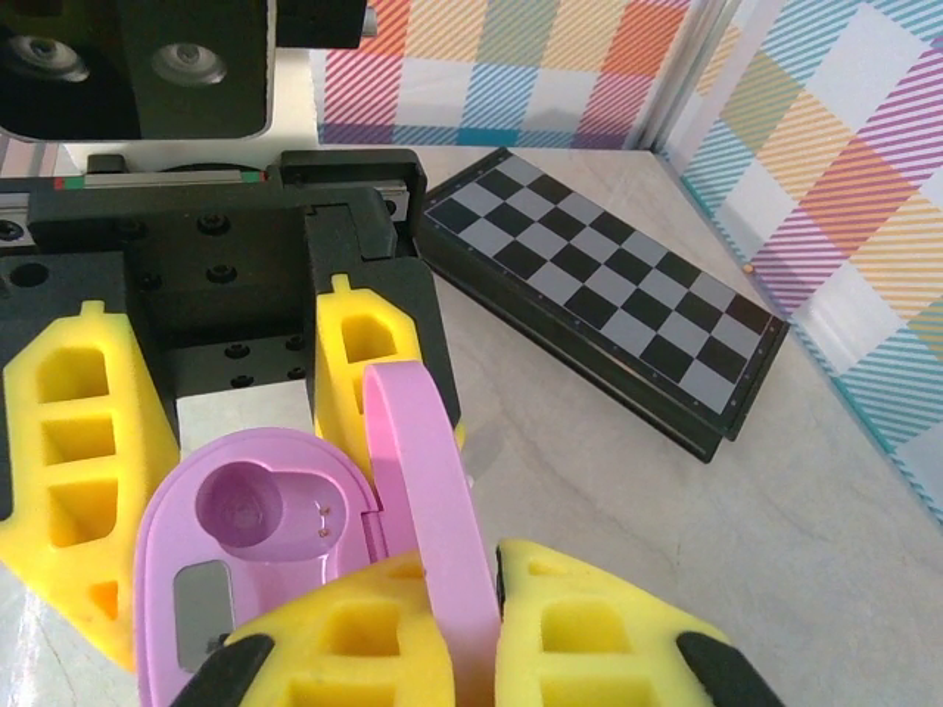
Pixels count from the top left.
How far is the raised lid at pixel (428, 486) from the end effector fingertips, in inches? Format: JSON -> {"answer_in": 1.1}
